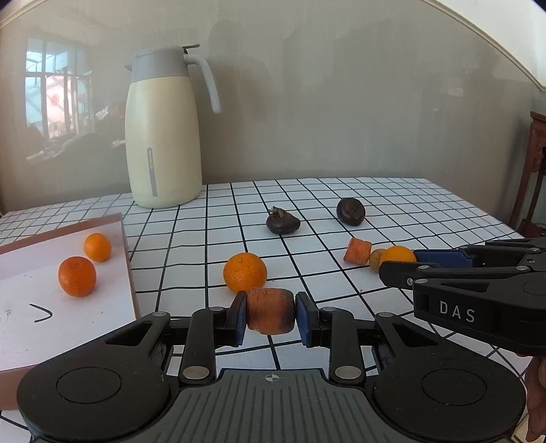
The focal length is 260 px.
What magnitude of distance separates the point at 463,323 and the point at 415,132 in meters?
0.665

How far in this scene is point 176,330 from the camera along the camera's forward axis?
8.9 centimetres

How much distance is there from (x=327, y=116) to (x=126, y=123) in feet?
1.355

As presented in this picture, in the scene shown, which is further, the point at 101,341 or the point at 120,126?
the point at 120,126

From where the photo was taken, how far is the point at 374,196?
19.05 inches

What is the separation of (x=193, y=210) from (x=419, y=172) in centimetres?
61.4

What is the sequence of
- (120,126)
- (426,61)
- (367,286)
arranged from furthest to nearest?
(426,61) → (120,126) → (367,286)

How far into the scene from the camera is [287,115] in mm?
526

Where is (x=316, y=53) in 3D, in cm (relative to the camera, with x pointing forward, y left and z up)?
(47.6, -9.5, 36.9)

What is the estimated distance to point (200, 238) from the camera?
12.91 inches

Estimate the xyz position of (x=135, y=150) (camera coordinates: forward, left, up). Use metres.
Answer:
(0.365, 0.221, 0.117)

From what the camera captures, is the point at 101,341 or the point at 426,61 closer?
the point at 101,341

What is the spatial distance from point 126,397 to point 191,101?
42.9 cm

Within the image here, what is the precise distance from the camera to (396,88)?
539 mm

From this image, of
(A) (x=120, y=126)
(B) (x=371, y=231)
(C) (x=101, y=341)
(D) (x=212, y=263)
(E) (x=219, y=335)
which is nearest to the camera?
(C) (x=101, y=341)

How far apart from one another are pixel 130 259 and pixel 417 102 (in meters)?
0.725

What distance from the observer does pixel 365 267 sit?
0.273 meters

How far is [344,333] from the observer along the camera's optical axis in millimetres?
80

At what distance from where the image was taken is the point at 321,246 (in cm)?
31.4

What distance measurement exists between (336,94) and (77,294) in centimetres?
59.1

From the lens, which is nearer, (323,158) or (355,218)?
(355,218)

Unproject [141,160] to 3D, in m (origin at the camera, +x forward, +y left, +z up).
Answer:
(0.368, 0.208, 0.099)

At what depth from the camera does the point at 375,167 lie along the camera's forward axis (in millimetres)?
620
